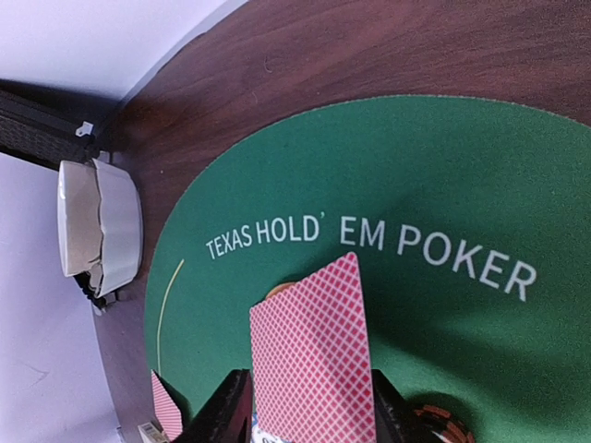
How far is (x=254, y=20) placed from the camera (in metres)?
0.15

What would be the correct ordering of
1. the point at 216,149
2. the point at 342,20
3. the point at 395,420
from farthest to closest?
the point at 216,149 → the point at 342,20 → the point at 395,420

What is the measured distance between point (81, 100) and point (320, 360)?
1.496ft

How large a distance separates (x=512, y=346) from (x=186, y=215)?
19.2 cm

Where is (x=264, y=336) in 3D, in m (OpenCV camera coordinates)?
(-0.016, 0.051, 0.131)

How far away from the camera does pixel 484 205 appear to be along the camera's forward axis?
8.2 cm

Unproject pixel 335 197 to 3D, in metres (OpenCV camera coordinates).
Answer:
(0.014, -0.008, 0.119)

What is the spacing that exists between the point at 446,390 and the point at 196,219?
165mm

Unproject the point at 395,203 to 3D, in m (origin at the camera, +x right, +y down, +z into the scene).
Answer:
(0.032, -0.005, 0.102)

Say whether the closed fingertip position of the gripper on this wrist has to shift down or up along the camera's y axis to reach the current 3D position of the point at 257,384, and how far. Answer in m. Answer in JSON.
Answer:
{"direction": "down", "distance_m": 0.018}

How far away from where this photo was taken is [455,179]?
88 millimetres

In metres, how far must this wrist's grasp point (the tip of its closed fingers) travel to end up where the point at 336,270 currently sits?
0.04

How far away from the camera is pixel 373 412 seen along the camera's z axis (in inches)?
3.06

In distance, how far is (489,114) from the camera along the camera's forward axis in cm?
7.8

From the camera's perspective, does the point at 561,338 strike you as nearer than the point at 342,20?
Yes

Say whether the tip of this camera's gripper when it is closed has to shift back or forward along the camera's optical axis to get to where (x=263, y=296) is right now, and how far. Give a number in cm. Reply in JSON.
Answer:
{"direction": "forward", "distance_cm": 5.7}

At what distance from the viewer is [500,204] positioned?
0.257ft

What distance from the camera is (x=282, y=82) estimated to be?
138mm

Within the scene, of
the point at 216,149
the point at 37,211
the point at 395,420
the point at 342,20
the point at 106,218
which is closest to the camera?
the point at 395,420

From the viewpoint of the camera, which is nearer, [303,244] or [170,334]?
[303,244]

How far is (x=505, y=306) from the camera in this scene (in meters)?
0.08

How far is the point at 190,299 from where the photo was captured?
202 mm

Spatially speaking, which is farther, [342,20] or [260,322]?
[260,322]

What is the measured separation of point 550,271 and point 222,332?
17.0 centimetres

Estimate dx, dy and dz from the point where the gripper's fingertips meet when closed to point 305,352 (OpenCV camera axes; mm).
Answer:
(0, -7, 13)

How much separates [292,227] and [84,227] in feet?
0.66

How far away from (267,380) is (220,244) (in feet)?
0.27
